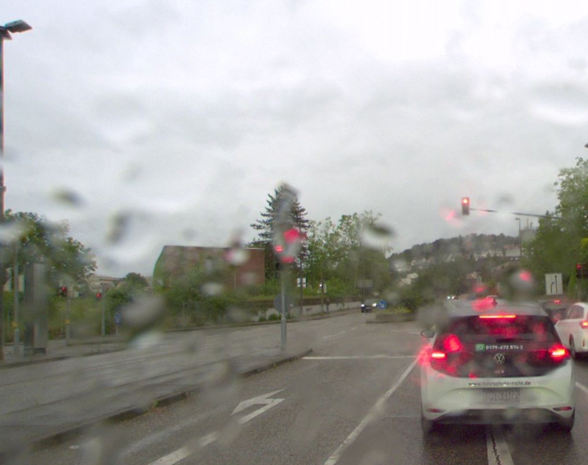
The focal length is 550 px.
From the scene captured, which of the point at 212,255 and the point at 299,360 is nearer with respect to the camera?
the point at 299,360

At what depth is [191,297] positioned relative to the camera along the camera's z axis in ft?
150

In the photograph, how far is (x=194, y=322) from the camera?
4414cm

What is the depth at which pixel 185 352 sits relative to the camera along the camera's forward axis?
19881 millimetres

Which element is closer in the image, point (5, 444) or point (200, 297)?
point (5, 444)

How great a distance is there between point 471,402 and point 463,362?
43cm

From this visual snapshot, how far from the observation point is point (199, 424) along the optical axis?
7.43 metres

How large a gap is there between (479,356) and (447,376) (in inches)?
15.8

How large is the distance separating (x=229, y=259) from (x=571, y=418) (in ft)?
262

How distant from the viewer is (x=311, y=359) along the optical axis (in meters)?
14.6

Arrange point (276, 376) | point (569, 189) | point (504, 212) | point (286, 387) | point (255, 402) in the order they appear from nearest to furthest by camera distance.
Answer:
point (255, 402) → point (286, 387) → point (276, 376) → point (504, 212) → point (569, 189)

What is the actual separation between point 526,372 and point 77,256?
266ft

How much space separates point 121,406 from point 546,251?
43.6 metres

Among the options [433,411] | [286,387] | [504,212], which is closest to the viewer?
[433,411]

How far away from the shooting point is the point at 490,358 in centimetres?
541

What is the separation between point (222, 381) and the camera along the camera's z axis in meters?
10.9

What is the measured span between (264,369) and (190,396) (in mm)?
3423

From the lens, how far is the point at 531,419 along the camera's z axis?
5.23 metres

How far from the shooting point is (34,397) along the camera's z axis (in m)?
11.0

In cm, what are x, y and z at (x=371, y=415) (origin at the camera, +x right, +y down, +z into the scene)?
(101, 239, 713)

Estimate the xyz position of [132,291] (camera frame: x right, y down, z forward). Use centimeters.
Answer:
(-1045, 425, 4313)

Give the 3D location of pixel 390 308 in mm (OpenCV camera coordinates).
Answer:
(6731, 5132, 37850)

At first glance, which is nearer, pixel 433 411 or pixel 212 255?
pixel 433 411
